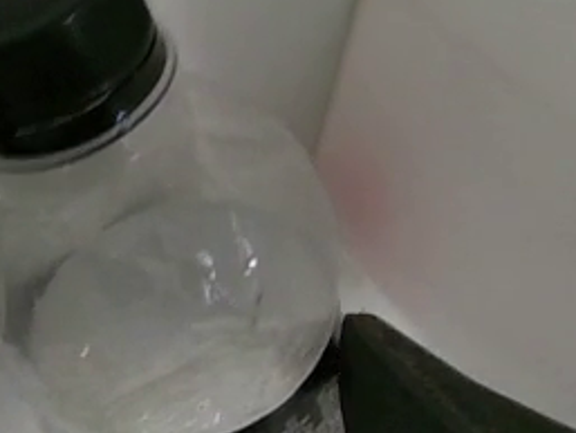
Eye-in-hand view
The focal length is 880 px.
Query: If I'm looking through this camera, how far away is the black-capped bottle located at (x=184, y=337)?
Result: About 130 millimetres
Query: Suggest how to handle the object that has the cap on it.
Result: Grip gently and keep it upright
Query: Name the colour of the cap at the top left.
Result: Black
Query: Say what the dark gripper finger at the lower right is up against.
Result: A clear, rounded bottle
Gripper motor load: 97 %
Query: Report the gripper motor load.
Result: 97 %
